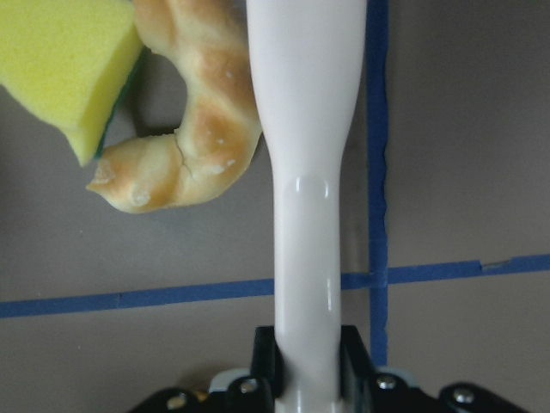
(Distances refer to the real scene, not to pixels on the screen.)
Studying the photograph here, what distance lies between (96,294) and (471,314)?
207mm

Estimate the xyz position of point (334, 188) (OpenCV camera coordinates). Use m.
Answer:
(0.020, -0.007, 0.134)

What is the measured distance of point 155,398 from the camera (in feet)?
0.345

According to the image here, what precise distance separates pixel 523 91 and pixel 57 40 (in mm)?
207

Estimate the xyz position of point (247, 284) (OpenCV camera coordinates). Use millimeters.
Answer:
(-16, 41, 215)

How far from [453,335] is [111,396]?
205 millimetres

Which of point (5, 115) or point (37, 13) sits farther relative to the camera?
point (5, 115)

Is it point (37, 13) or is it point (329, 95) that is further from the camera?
point (37, 13)

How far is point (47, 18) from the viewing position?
0.534 feet

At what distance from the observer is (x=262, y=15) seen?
0.127m

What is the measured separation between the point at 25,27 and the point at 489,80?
0.203 meters

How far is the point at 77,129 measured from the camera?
0.177m

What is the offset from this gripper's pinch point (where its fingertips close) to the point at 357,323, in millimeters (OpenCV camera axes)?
(33, 7, 64)

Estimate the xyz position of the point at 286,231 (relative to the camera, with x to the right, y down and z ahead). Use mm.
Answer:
(4, 8, 133)

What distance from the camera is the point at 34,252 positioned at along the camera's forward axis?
0.207 meters

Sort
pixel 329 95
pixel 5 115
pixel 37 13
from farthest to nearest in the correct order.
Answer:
1. pixel 5 115
2. pixel 37 13
3. pixel 329 95

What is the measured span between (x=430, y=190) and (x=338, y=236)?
0.086 meters

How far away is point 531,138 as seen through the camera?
0.192 meters

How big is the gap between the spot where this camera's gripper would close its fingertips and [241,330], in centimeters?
7.3

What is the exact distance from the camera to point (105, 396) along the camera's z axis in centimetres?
23.9

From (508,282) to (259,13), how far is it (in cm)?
19.0

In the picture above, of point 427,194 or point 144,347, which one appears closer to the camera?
point 427,194

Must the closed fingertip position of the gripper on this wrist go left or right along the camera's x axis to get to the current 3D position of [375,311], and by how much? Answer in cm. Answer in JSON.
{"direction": "right", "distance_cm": 4.3}

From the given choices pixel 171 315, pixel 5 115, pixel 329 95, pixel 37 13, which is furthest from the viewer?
pixel 171 315

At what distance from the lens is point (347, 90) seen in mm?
130

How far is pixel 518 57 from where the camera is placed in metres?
0.180

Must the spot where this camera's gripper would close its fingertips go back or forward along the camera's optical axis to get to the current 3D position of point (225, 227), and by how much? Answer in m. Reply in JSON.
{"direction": "forward", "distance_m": 0.044}
